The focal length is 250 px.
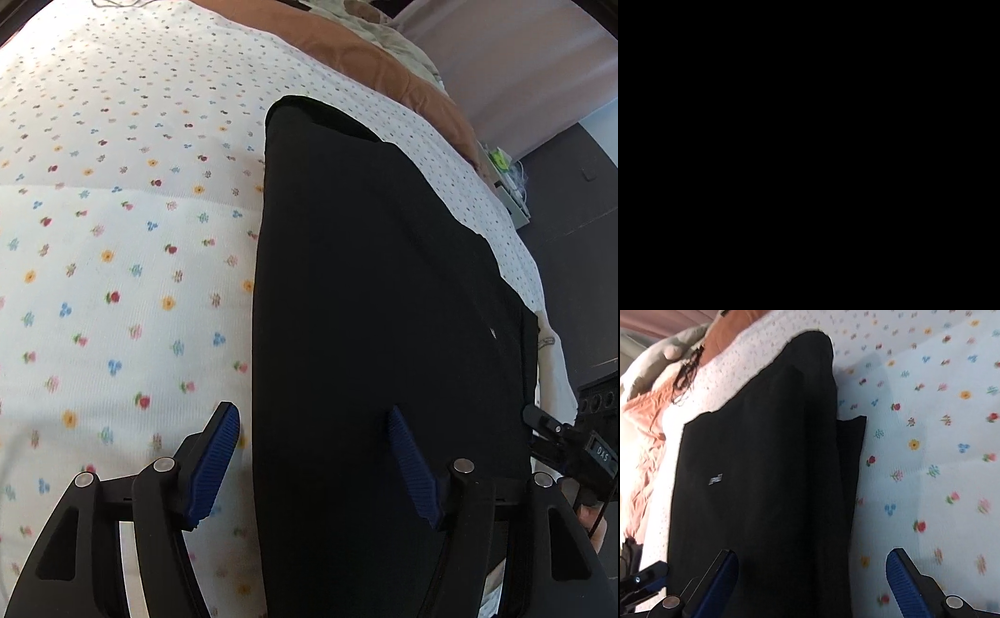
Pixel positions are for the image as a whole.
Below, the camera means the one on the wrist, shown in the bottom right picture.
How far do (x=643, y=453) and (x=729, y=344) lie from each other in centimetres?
70.0

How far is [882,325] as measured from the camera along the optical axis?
215mm

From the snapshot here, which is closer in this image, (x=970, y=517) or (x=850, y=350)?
(x=970, y=517)

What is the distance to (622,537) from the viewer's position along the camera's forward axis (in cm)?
84.2

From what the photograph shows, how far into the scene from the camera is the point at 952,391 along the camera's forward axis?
0.134 metres

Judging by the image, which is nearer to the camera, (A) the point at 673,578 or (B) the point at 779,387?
(B) the point at 779,387

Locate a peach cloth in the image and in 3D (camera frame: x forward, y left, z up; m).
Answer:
(645, 438), at (0.899, 0.707, 0.129)

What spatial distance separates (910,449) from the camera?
141 mm

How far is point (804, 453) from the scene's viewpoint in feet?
0.459

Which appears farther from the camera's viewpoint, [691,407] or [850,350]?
[691,407]

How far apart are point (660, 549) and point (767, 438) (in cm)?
46.8

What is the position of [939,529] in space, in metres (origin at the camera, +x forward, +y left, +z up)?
(0.110, -0.065, -0.032)

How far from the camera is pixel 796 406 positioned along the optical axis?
0.152m

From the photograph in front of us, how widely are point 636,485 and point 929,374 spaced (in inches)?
42.94

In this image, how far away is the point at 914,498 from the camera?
0.417 ft

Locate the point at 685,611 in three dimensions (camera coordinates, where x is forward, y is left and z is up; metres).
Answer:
(0.061, 0.040, -0.046)

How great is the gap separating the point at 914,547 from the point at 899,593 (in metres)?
0.036

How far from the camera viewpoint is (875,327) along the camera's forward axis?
22.2 cm
